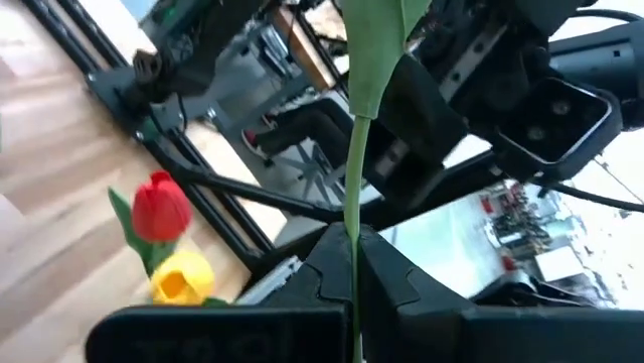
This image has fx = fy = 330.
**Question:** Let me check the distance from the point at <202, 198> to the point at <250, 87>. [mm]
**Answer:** Around 1726 millimetres

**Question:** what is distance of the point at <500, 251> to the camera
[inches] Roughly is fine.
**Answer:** Around 199 inches

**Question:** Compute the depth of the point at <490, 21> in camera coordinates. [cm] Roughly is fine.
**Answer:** Around 18 centimetres

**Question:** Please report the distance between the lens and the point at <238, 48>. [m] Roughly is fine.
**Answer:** Around 2.26 metres

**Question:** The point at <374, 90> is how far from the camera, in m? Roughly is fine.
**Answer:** Around 0.09 metres

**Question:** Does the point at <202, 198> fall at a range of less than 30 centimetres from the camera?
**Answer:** No

